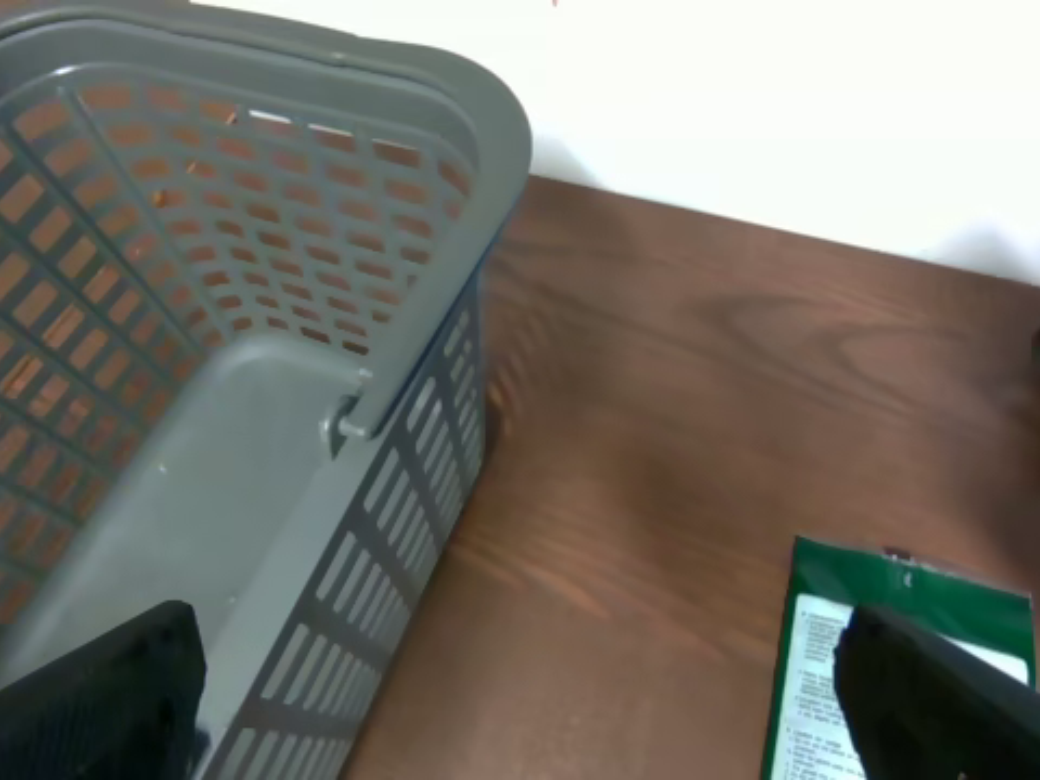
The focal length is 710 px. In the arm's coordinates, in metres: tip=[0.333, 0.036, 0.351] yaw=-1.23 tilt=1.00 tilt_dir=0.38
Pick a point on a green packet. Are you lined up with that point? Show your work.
Green packet: at (967, 609)
Going straight down, the gripper lands at: (549, 773)
Offset right in the picture ≈ 0.259 m
Offset up in the picture ≈ 0.087 m
Picture right, in the arm's axes = (cos(yaw), sin(yaw)) = (cos(-1.23), sin(-1.23)) = (0.334, -0.942)
Picture up, in the arm's axes = (-sin(yaw), cos(yaw)) = (0.942, 0.334)
Move = offset right · picture right + offset up · picture up = 0.259 · (0.334, -0.942) + 0.087 · (0.942, 0.334) = (0.168, -0.215) m
Goal = tip + move = (0.333, 0.036) + (0.168, -0.215) = (0.501, -0.179) m
Distance to move = √(0.168² + (-0.215)²) = 0.273 m
Lined up (within 0.02 m)? 0.273 ≥ 0.02, so no
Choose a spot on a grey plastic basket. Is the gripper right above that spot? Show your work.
Grey plastic basket: at (167, 204)
Going straight down, the gripper lands at: (549, 773)
Offset right in the picture ≈ -0.226 m
Offset up in the picture ≈ 0.299 m
Picture right, in the arm's axes = (cos(yaw), sin(yaw)) = (cos(-1.23), sin(-1.23)) = (0.334, -0.942)
Picture up, in the arm's axes = (-sin(yaw), cos(yaw)) = (0.942, 0.334)
Move = offset right · picture right + offset up · picture up = -0.226 · (0.334, -0.942) + 0.299 · (0.942, 0.334) = (0.206, 0.313) m
Goal = tip + move = (0.333, 0.036) + (0.206, 0.313) = (0.539, 0.349) m
Distance to move = √(0.206² + 0.313²) = 0.375 m
Lined up (within 0.02 m)? 0.375 ≥ 0.02, so no
